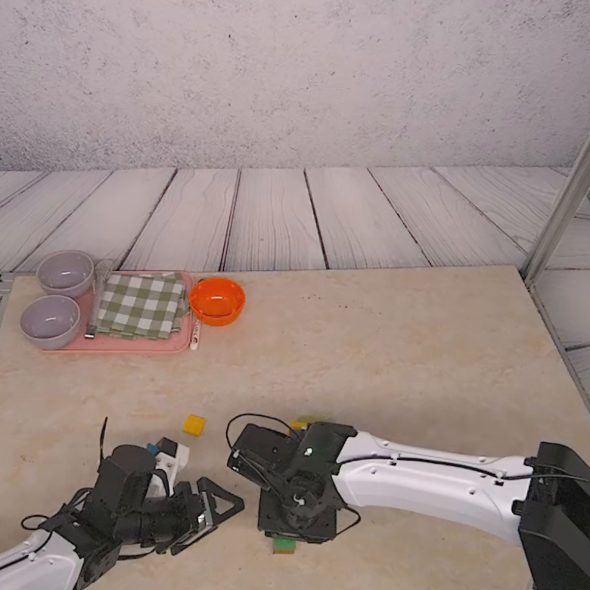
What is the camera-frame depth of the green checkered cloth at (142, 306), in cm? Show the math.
Actual size ≈ 18.1 cm
Opposite edges: (97, 306), (187, 306)
Size in pixels = 187 − 97 = 90 px
Focal length ≈ 570 px
Depth = focal length × actual size / size in pixels = 570 × 18.1 / 90 = 114.6 cm
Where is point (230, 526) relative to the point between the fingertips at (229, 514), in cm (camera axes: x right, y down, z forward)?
0.1, 4.1, 6.5
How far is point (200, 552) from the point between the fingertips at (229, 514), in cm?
9.1
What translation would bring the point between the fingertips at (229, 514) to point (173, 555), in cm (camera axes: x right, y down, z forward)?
-7.9, 5.1, -1.9
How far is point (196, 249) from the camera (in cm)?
122.9
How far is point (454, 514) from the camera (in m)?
0.511
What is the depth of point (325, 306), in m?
1.184
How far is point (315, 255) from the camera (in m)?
1.241
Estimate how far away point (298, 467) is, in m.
0.598
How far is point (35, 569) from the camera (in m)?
0.551
